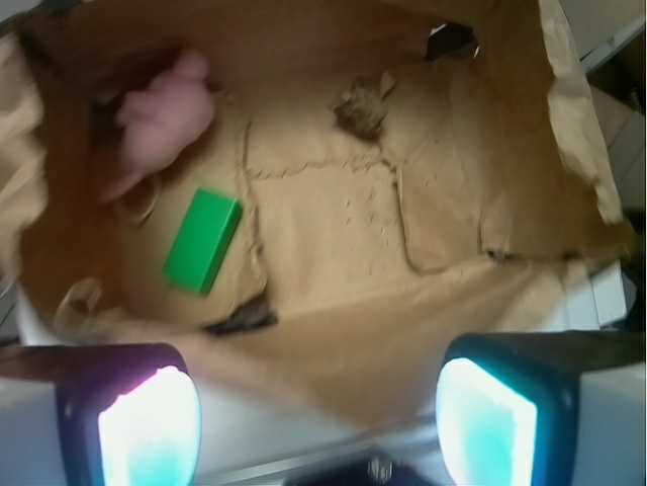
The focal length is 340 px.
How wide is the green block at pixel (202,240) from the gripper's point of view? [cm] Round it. 3
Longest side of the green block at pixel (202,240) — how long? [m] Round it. 0.07
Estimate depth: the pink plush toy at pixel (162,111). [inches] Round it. 8
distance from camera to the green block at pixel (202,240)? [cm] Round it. 21
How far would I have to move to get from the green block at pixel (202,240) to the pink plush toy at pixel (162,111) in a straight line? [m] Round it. 0.08
